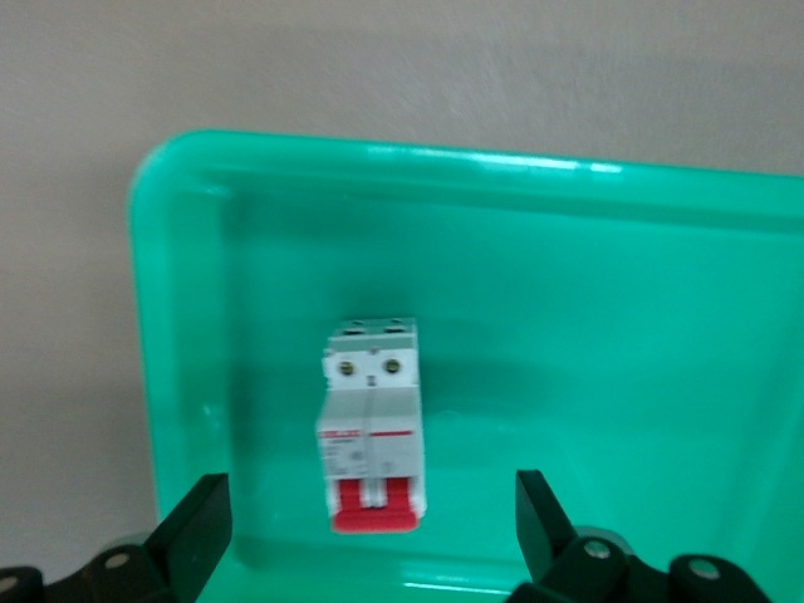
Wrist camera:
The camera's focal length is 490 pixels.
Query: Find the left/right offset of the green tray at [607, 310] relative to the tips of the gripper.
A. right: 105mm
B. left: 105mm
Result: A
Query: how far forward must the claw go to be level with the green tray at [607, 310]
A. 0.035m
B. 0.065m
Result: B
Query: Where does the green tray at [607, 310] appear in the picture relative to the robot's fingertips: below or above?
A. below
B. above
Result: B
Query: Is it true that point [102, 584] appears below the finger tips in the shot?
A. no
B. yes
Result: B
